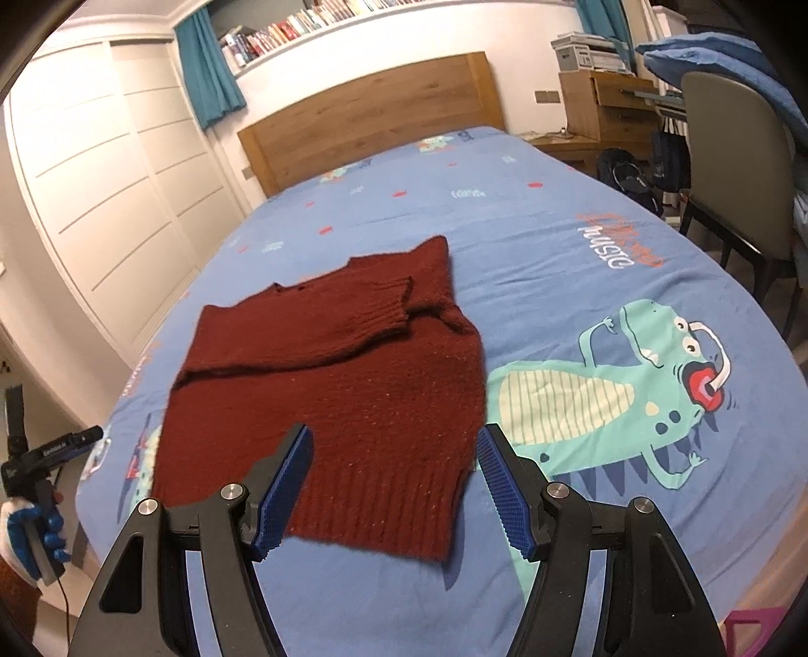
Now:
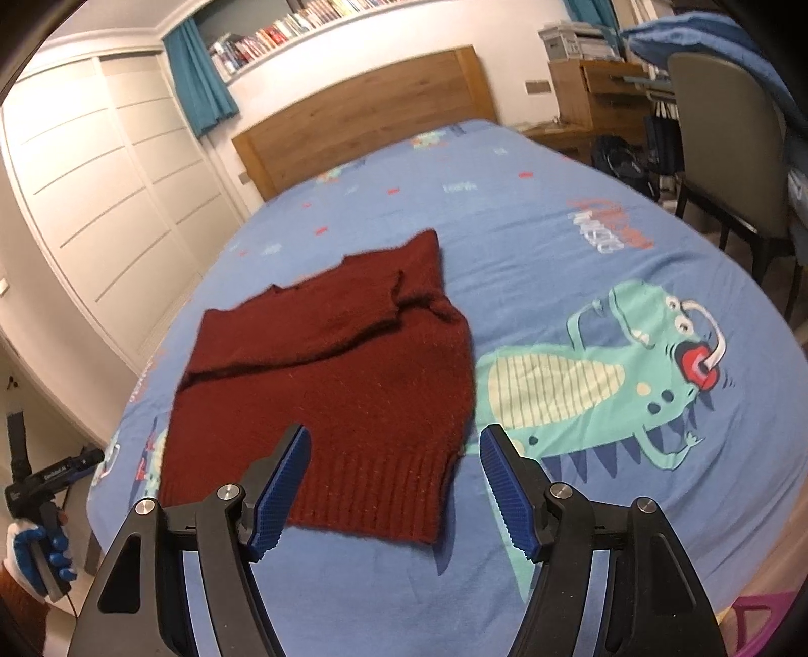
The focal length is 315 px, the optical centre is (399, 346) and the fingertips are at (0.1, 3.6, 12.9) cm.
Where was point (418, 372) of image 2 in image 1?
[429, 384]
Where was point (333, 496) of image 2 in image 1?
[338, 508]
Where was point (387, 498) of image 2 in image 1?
[396, 513]
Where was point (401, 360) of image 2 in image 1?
[411, 370]
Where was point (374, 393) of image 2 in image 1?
[382, 403]
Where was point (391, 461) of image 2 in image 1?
[400, 475]
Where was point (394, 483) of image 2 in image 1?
[403, 498]
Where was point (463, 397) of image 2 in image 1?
[474, 412]
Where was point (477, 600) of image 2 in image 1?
[484, 614]
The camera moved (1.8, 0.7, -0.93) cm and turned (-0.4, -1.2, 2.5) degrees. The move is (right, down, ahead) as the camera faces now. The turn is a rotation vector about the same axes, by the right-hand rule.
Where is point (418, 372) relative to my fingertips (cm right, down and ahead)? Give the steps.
Same point in image 1: (429, 384)
Lens distortion: small
Without the rotation = (429, 384) rotated by (0.4, 1.2, -2.5) degrees = (437, 380)
Parallax in x = 437 − 418 = 19 px
Pixels from centre = 437 − 399 = 38 px
Depth = (focal length × move right − pixels from centre × move ahead) / parallax = (315 × 1.8 − 38 × (-0.93)) / 19 = (567 − (-35.34)) / 19 = 602.34 / 19 = 31.7 cm
Right of the camera = (x − centre x) × depth / focal length = (418 − 399) × 31.7 / 315 = 1.9 cm
Down from the camera = (y − centre y) × depth / focal length = (372 − 346) × 31.7 / 315 = 2.6 cm
Offset = (right, down, depth) − fingertips = (1.9, 2.6, 31.7) − (0.1, 3.6, 12.9) = (1.8, -1.0, 18.8) cm
Between the fingers? no
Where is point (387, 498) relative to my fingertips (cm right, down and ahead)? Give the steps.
Same point in image 1: (396, 513)
Lens distortion: too large to triangulate
Depth ≈ 24.2 cm
Right of the camera ≈ -1.0 cm
Down from the camera ≈ 12.7 cm
Offset = (right, down, depth) − fingertips = (-1.0, 12.7, 24.2) − (0.1, 3.6, 12.9) = (-1.1, 9.1, 11.3) cm
Between the fingers? no
